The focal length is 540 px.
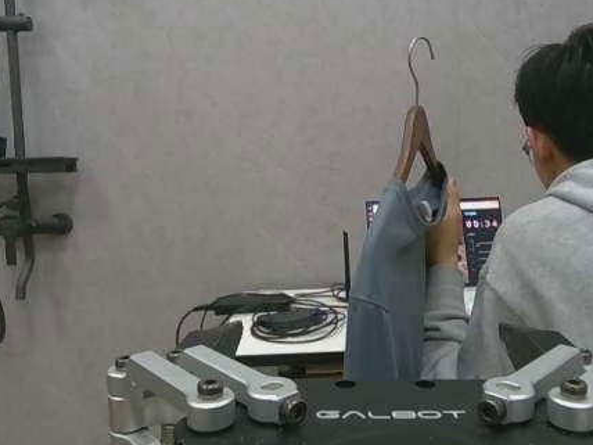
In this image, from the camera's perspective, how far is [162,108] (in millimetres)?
1539

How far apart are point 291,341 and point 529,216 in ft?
2.12

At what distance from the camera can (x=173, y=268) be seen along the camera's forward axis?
1.59 m

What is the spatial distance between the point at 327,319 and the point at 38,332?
0.90m

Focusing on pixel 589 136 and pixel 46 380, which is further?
pixel 46 380

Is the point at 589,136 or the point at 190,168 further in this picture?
the point at 190,168

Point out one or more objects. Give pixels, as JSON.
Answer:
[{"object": "wooden hanger", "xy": [417, 136]}, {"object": "garment", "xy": [394, 289]}]

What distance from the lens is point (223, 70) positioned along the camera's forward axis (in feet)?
4.99

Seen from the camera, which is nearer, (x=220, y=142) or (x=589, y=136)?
(x=589, y=136)

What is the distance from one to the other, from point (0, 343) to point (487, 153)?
4.901 feet

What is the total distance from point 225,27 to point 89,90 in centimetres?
41.2

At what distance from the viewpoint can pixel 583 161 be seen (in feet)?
2.15

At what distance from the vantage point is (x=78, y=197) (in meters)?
1.57

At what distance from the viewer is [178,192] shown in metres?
1.56

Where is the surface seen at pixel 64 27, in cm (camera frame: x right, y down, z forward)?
(-62.7, -53.2, 152.0)

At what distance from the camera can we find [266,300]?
1.34 meters

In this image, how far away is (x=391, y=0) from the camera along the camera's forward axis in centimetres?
148.6

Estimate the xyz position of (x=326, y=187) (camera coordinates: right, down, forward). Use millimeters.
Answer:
(88, -99, 1553)
